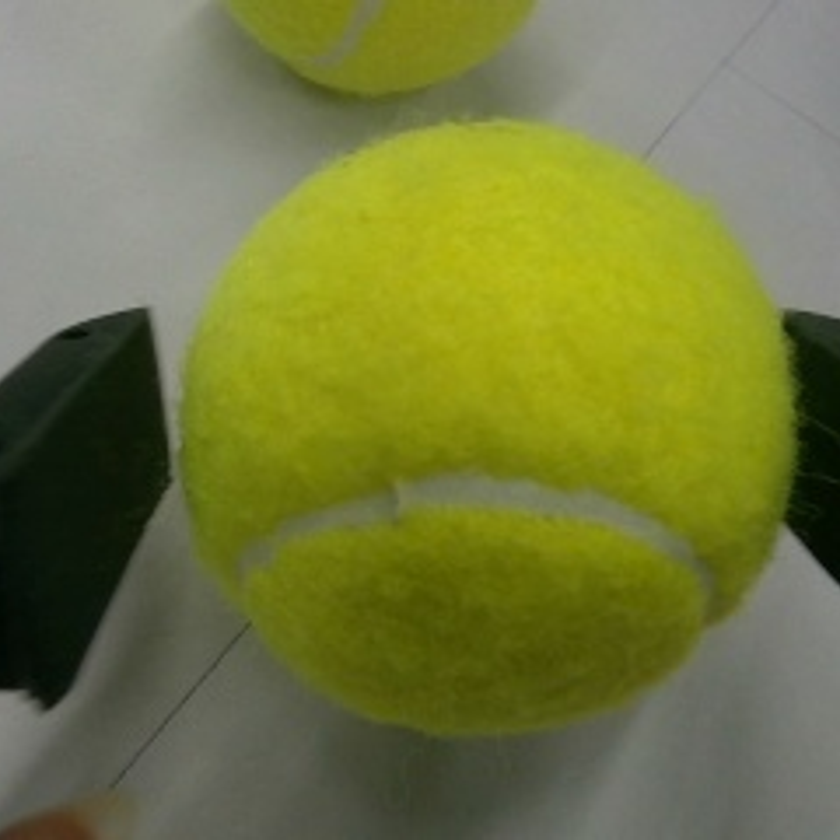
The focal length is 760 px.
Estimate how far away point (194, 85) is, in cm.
14.2
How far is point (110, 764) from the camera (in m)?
0.096
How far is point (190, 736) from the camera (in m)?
0.100
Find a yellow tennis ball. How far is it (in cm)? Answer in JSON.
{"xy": [488, 411], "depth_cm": 5.3}
